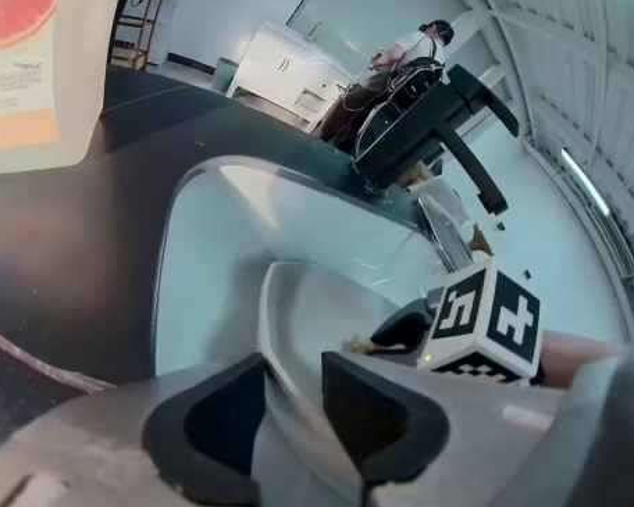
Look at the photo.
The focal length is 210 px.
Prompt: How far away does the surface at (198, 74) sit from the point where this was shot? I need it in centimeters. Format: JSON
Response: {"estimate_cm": 143.8}

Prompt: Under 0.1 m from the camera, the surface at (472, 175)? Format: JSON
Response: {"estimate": false}

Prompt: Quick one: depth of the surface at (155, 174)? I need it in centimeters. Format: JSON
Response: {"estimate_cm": 9.9}

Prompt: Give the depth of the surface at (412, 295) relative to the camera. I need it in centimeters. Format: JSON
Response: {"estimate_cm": 35.7}

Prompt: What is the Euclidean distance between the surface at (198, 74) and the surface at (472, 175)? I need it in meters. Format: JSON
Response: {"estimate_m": 2.439}

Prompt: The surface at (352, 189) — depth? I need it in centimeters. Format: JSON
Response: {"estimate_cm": 24.3}

